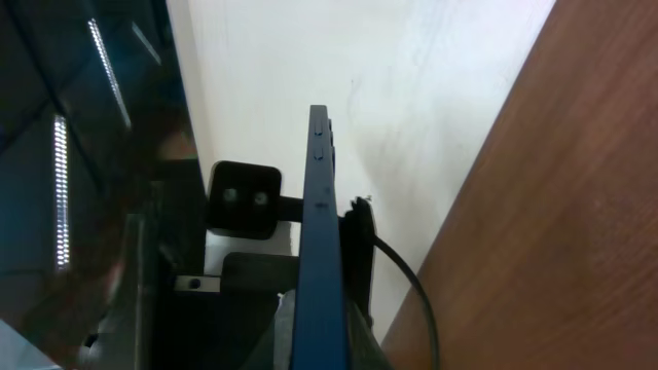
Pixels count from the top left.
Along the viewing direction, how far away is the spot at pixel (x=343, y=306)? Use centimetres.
about 7.4 cm
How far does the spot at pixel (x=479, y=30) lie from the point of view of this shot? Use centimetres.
about 35.8 cm
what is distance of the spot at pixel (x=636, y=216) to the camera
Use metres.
about 0.276 m
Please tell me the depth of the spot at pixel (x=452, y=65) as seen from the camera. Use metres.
about 0.383 m
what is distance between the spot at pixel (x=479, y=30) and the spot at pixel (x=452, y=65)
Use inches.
about 1.7 in
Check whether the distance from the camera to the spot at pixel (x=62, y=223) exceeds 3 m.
no
